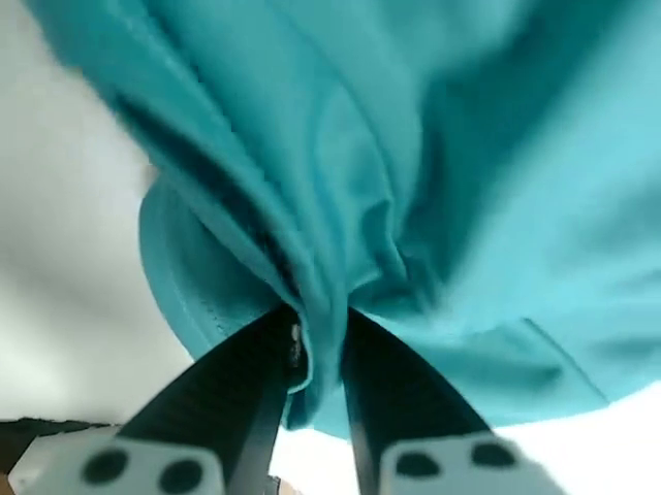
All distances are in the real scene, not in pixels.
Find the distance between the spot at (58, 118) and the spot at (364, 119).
About 2.9 in.
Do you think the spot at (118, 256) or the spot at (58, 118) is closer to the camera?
The spot at (58, 118).
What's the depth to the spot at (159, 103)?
About 4.0 in.
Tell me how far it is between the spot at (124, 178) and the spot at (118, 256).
About 1.0 in.
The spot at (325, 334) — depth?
About 4.9 in.
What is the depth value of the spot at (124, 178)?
About 4.6 in.
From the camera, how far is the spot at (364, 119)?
About 4.1 in.
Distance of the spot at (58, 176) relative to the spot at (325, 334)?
About 3.1 in.
